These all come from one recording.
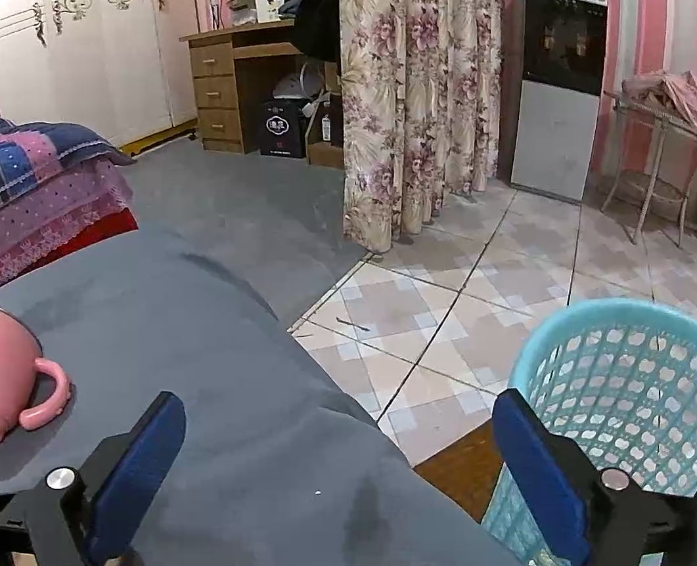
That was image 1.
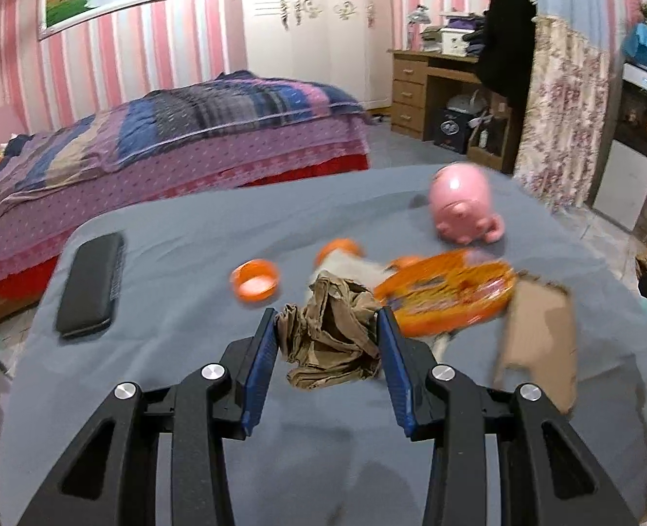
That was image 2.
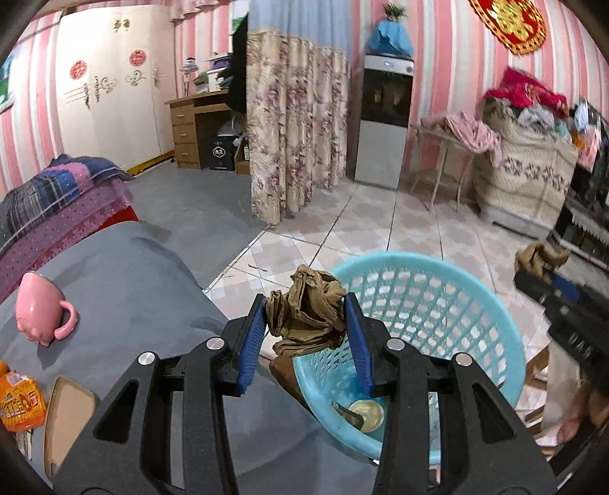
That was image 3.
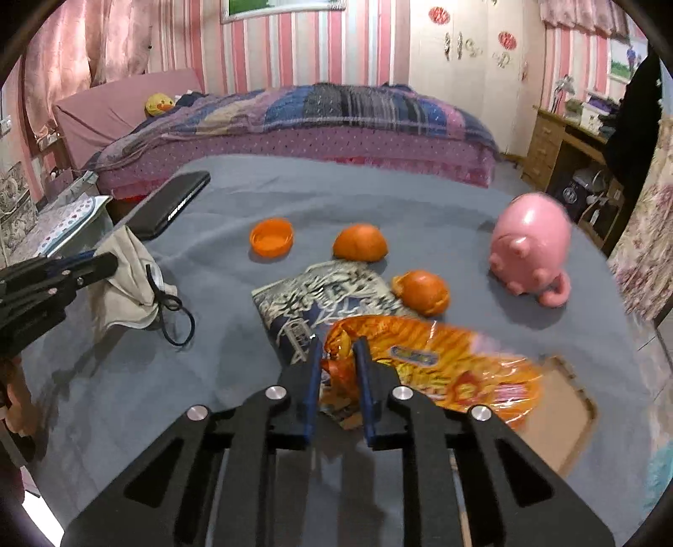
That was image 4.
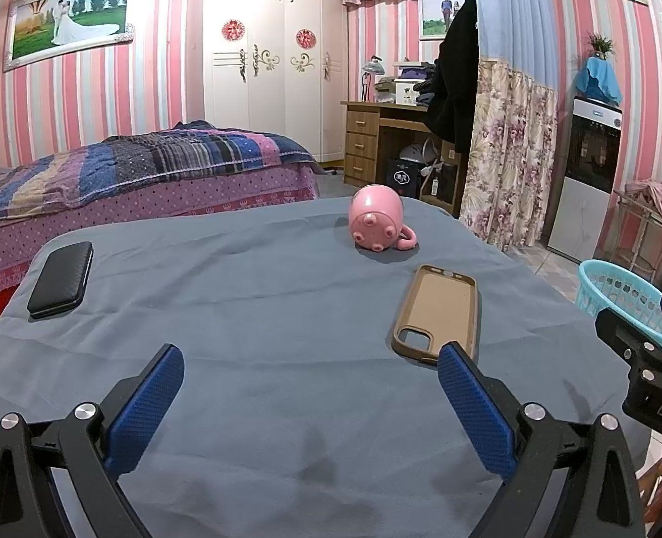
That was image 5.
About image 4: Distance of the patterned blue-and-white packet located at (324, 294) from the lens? About 18.1 cm
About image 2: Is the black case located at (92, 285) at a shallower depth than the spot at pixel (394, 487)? No
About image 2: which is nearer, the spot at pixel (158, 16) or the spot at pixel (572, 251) The spot at pixel (572, 251)
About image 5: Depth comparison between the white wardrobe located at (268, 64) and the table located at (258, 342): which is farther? The white wardrobe
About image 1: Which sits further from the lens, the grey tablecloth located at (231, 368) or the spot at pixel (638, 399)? The spot at pixel (638, 399)
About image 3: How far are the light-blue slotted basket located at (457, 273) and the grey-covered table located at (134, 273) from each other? About 42.3 cm
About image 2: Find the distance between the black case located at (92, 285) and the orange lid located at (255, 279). About 19.2 cm
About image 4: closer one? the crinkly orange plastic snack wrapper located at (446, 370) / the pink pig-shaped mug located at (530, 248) The crinkly orange plastic snack wrapper
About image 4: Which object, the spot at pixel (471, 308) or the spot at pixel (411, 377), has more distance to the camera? The spot at pixel (471, 308)
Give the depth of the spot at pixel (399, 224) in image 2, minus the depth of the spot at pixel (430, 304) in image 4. 18.4 cm
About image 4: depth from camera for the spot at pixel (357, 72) About 219.1 cm
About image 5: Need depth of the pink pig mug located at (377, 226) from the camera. About 39.8 cm
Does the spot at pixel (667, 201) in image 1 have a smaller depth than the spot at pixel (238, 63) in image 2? Yes
